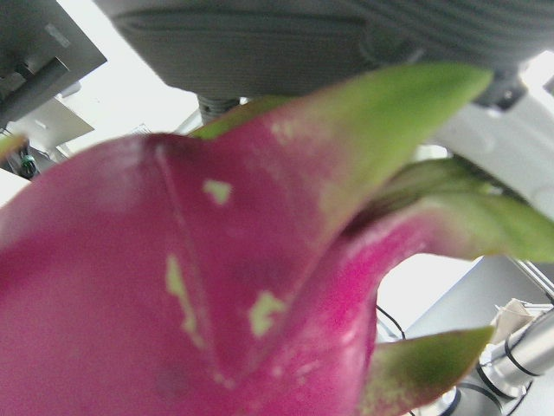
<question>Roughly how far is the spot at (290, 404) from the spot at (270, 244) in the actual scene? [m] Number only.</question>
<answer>0.03</answer>
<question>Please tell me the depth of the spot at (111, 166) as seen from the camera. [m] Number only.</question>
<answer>0.08</answer>
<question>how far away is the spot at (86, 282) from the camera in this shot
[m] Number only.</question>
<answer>0.08</answer>
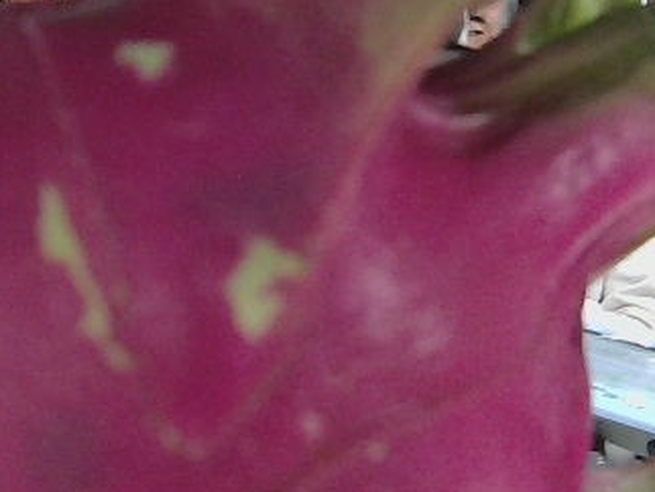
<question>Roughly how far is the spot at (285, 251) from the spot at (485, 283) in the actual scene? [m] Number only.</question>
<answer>0.02</answer>
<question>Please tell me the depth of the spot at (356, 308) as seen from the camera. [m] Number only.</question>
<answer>0.08</answer>
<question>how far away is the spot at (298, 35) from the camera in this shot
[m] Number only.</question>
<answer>0.08</answer>
